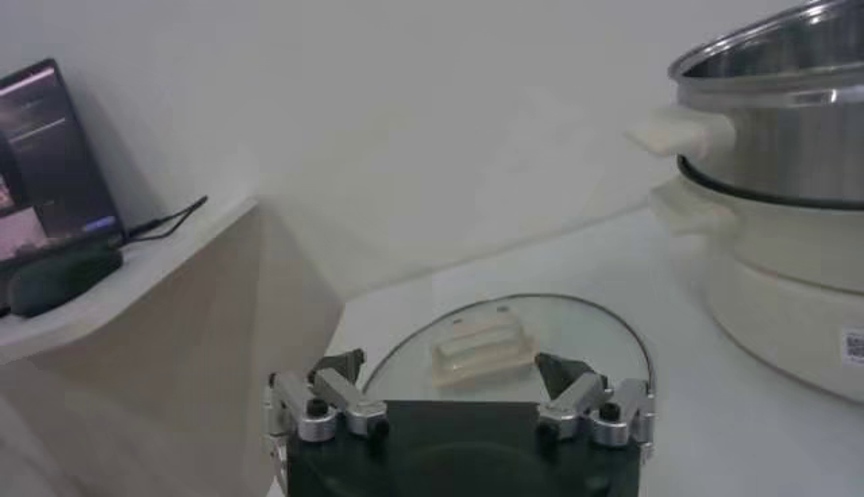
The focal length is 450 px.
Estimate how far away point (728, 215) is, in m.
0.295
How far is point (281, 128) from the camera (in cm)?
61.2
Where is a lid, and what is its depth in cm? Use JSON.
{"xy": [466, 358], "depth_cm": 40.5}
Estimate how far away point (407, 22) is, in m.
0.550
